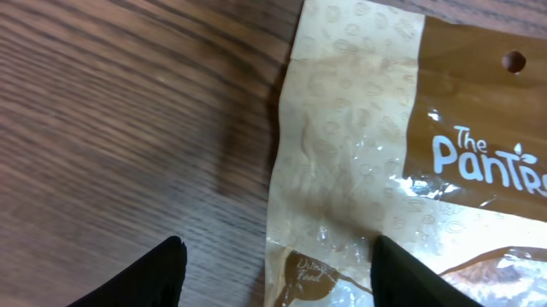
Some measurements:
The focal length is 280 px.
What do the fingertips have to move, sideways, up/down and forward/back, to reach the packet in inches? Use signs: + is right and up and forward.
1.8, 1.2, 0.3
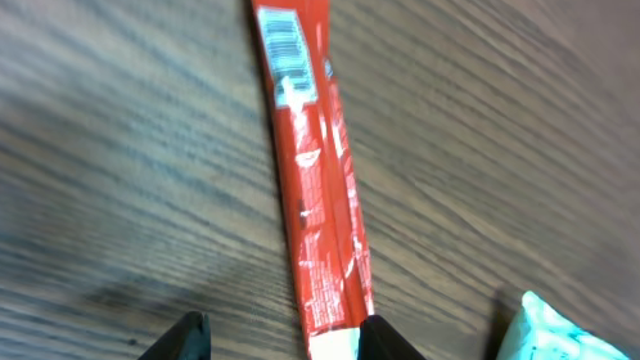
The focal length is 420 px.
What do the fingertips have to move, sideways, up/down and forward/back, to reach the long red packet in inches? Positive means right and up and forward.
0.4, 0.4, 2.4
